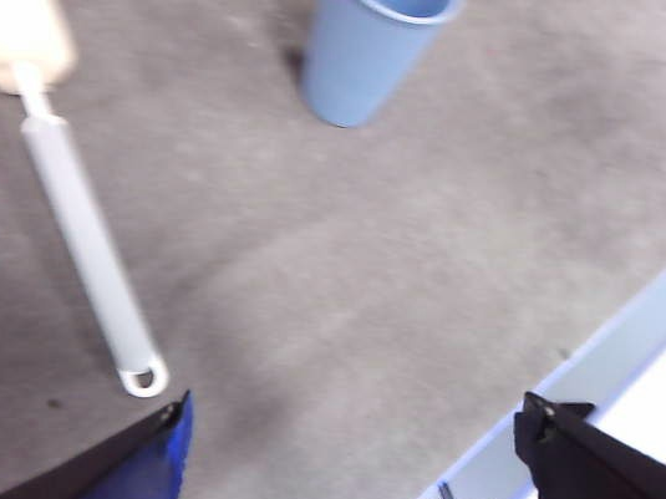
What is the separation between the fingertips and the brush at <80, 248>? No need to be exact.
Answer: Approx. 9 inches.
